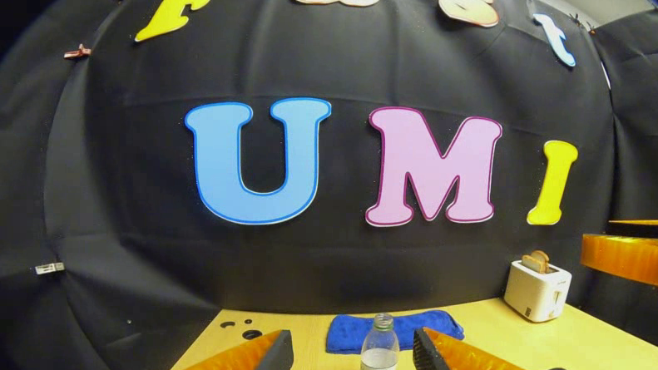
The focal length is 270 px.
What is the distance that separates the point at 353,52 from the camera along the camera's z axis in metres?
0.58

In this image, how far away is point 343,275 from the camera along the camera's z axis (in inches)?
25.78

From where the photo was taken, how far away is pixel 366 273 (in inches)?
25.79

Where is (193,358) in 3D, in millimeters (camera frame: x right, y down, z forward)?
(-344, 456, 455)

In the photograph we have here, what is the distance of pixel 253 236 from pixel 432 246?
0.46 m

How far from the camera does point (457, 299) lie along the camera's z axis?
0.68 metres

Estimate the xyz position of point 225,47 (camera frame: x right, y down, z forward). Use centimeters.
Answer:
(-26.7, -40.1, 56.4)

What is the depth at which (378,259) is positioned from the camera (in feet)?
2.12

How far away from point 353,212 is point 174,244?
0.48 m

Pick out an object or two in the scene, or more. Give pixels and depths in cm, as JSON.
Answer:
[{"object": "blue towel", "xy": [402, 327], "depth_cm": 58.6}]

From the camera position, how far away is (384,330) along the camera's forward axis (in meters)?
0.33

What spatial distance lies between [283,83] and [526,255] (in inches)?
34.77

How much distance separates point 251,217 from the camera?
0.60 metres

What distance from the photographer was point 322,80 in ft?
1.91

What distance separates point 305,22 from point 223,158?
0.43 metres
